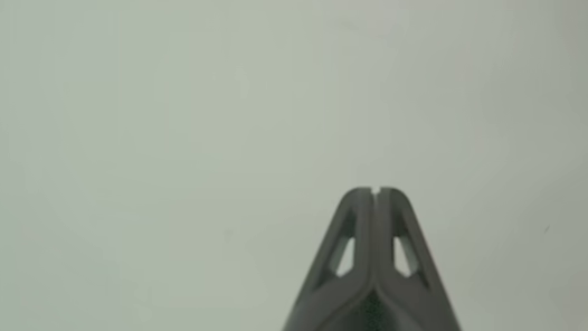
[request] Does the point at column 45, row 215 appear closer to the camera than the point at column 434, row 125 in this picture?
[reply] No
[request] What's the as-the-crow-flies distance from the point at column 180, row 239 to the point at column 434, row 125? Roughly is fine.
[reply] 35 cm or so.
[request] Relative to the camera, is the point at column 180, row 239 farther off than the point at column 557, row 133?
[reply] Yes
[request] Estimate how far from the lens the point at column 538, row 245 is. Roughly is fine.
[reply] Roughly 69 cm.
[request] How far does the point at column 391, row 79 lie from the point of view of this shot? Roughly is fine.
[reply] 61 cm from the camera.
